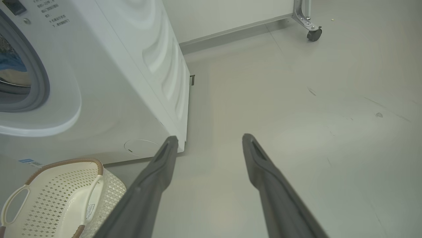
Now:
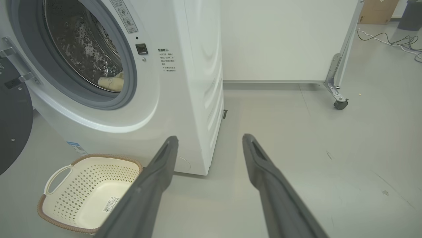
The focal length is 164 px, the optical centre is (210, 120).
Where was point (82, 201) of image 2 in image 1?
[57, 218]
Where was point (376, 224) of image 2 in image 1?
[375, 150]
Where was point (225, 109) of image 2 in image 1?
[192, 75]
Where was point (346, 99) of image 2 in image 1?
[319, 27]
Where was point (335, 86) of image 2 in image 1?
[305, 16]
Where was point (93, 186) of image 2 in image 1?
[65, 199]
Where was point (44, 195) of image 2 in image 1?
[3, 227]
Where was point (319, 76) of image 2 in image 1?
[285, 9]
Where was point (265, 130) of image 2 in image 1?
[239, 84]
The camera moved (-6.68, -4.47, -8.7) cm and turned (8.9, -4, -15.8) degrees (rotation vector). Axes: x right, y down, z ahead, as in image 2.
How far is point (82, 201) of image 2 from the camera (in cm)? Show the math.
Match in image 1: (57, 218)
Lens distortion: too large to triangulate
Estimated depth ≈ 57.5 cm
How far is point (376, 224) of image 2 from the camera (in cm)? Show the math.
Match in image 1: (375, 150)
Lens distortion: too large to triangulate
Estimated depth ≈ 44.3 cm
